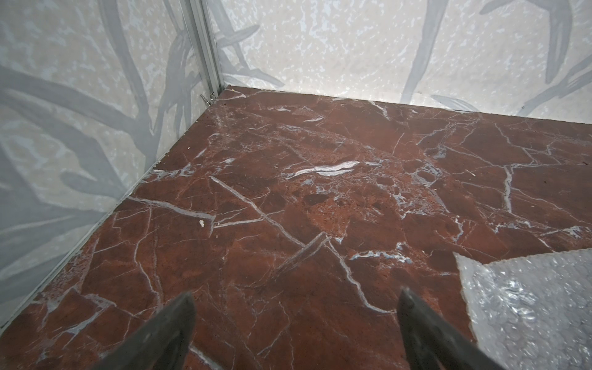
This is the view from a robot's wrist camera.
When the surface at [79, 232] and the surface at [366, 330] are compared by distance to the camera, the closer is the surface at [366, 330].
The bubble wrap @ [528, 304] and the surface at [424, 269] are 7.7 centimeters apart.
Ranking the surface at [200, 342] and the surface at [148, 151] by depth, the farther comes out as the surface at [148, 151].
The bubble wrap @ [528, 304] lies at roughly 16.4 centimeters from the camera.
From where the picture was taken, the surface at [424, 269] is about 18.2 centimeters away.
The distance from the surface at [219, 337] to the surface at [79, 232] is 22.9 centimeters.
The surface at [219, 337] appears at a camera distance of 14.9 centimeters.
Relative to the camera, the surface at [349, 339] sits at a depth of 14.9 centimeters.
